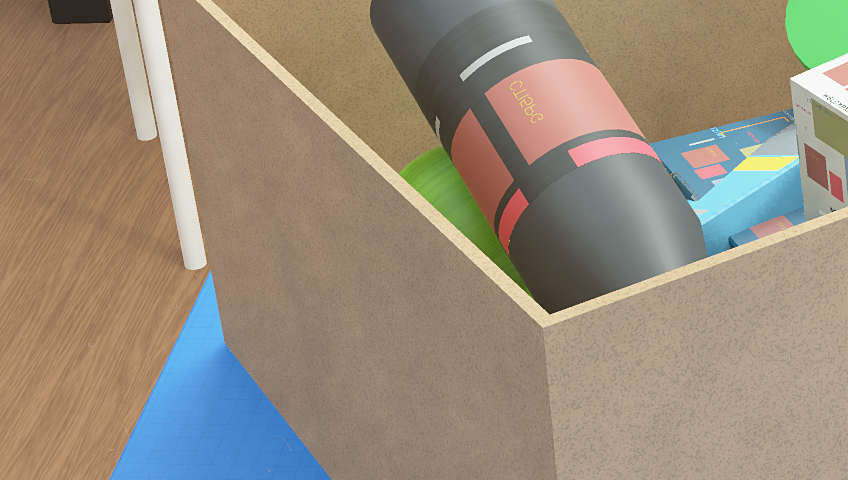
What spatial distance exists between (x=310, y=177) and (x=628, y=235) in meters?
0.104

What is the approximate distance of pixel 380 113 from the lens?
0.845 m

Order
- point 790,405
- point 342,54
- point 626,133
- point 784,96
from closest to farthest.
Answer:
point 790,405
point 626,133
point 342,54
point 784,96

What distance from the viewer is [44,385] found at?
246.0 cm

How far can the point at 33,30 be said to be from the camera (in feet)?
10.962

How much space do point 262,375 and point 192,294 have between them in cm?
179.1

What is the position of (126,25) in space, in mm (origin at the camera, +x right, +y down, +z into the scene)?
(-406, -292, 2881)

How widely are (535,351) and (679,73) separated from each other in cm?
37.7

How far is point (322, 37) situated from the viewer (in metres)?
0.818

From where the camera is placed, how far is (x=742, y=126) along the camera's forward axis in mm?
826

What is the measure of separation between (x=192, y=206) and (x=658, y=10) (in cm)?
176.9

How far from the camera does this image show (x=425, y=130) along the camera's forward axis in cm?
85.8

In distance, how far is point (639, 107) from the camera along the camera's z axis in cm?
90.1

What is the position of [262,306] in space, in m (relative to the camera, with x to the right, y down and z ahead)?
(-0.060, 0.025, 0.790)

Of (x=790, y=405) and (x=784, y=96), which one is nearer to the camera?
(x=790, y=405)

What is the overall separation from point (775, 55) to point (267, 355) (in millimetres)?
273

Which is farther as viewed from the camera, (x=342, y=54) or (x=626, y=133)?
(x=342, y=54)

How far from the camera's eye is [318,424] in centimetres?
76.9

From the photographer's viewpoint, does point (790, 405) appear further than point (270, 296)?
No

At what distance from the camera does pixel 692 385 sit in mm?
570

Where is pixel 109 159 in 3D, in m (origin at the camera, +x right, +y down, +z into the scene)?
(-0.436, -0.112, 2.933)

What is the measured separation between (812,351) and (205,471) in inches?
11.18

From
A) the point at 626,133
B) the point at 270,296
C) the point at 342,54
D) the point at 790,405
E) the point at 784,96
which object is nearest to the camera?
the point at 790,405
